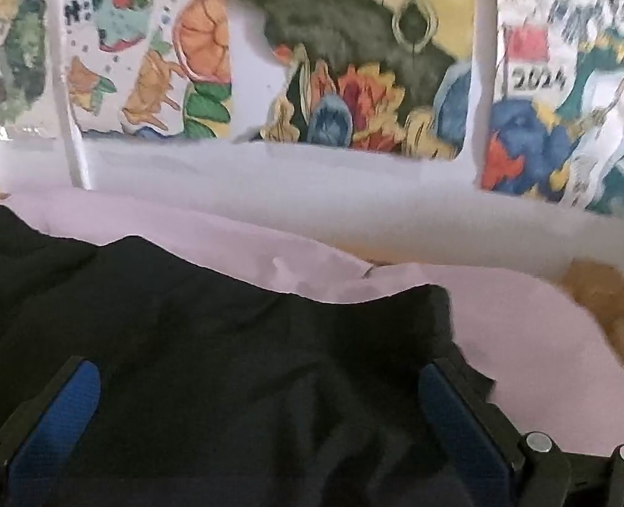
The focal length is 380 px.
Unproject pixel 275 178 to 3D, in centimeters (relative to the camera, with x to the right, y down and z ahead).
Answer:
(-4.1, -8.6, 43.3)

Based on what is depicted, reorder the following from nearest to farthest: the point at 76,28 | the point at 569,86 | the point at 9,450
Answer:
the point at 9,450 → the point at 569,86 → the point at 76,28

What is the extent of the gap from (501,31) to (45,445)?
415 mm

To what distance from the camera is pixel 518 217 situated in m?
0.371

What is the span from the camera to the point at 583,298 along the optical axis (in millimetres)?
304

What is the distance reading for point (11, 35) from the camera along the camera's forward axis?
1.338 ft

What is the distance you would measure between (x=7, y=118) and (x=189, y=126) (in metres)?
0.412

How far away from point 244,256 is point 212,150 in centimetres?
15.0

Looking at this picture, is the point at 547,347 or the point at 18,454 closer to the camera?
the point at 18,454

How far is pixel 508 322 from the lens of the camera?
0.876 feet

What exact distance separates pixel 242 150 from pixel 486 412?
1.310ft

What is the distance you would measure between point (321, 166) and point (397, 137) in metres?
0.090

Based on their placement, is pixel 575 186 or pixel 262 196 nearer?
pixel 575 186

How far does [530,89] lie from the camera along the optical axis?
30.4 centimetres

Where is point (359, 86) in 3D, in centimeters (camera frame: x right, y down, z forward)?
(5.2, -16.7, 35.8)

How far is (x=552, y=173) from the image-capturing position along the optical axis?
33.7cm

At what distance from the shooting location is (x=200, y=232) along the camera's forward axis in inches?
15.47

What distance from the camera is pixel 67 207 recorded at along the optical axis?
0.401 m

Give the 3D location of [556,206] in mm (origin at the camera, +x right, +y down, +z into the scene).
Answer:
(267, -48, 350)

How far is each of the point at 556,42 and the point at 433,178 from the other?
0.655ft

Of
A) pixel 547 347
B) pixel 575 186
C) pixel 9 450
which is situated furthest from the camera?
pixel 575 186

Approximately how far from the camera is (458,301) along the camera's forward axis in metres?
0.299

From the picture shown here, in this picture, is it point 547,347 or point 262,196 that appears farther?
point 262,196
